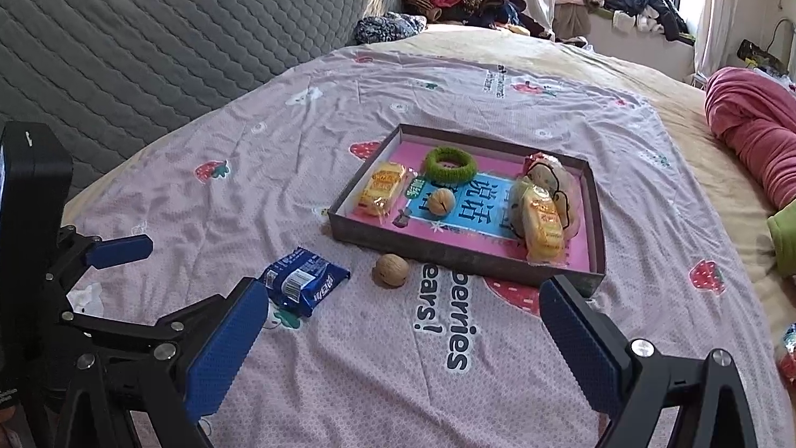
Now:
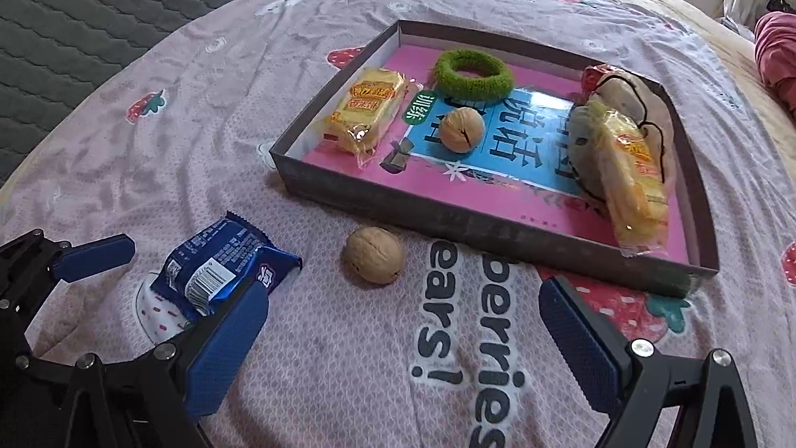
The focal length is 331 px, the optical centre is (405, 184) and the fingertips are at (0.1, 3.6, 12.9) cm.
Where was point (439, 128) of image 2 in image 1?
[427, 201]
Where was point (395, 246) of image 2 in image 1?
[405, 264]
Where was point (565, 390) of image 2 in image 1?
[500, 336]
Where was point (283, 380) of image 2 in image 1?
[343, 332]
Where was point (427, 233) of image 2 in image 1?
[420, 260]
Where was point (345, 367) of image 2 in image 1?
[378, 325]
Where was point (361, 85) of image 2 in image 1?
[379, 173]
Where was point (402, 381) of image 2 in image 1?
[409, 331]
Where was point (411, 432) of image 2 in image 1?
[415, 355]
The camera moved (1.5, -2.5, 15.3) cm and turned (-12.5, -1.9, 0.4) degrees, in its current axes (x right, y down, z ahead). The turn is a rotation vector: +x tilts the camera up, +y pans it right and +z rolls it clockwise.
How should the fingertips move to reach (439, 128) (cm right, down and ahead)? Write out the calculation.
Same point in image 1: (427, 201)
Lens distortion: small
With the camera's turn undone = (427, 201) rotated by (12.5, 1.9, -0.4) degrees = (438, 128)
Disparity in x = 438 − 439 = -1 px, too small to triangulate
Estimated depth ≈ 23.2 cm
Right of the camera = (x − centre x) × depth ÷ focal length = (439 − 405) × 23.2 ÷ 331 = 2.4 cm
Down from the camera = (y − centre y) × depth ÷ focal length = (128 − 184) × 23.2 ÷ 331 = -3.9 cm
From the fingertips = (right, down, depth) − fingertips = (2.4, -3.9, 23.2) − (0.1, 3.6, 12.9) = (2.3, -7.5, 10.3) cm
Would the fingertips close on that exact spot? no
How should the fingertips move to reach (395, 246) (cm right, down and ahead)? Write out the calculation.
Same point in image 1: (405, 264)
Lens distortion: small
With the camera's turn undone = (405, 264) rotated by (12.5, 1.9, -0.4) degrees = (416, 190)
Disparity in y = 190 − 246 = -56 px
Pixels from centre = 190 − 184 = 6 px
Depth = (focal length × move down − pixels from centre × move ahead) ÷ disparity = (331 × (-2.5) − 6 × 15.3) ÷ (-56) = (-827.5 − 91.8) ÷ (-56) = -919.3 ÷ (-56) = 16.4 cm
Right of the camera = (x − centre x) × depth ÷ focal length = (395 − 405) × 16.4 ÷ 331 = -0.5 cm
Down from the camera = (y − centre y) × depth ÷ focal length = (246 − 184) × 16.4 ÷ 331 = 3.1 cm
From the fingertips = (right, down, depth) − fingertips = (-0.5, 3.1, 16.4) − (0.1, 3.6, 12.9) = (-0.6, -0.5, 3.5) cm
Would the fingertips close on that exact spot? no
